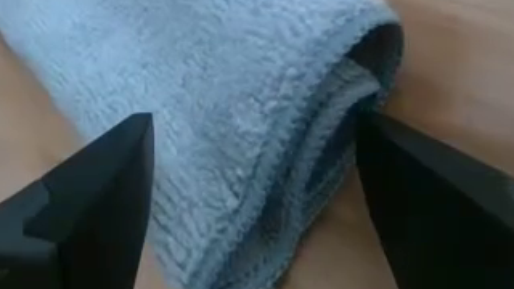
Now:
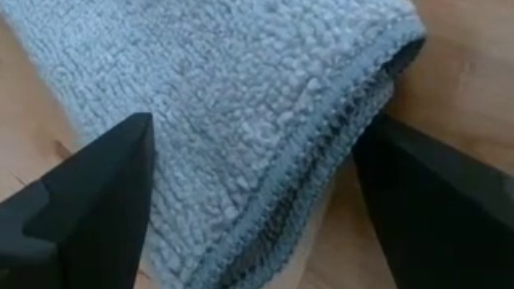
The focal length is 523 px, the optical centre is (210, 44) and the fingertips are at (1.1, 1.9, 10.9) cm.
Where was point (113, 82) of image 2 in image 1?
[124, 103]
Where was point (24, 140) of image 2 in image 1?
[35, 163]
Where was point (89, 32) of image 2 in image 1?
[103, 63]
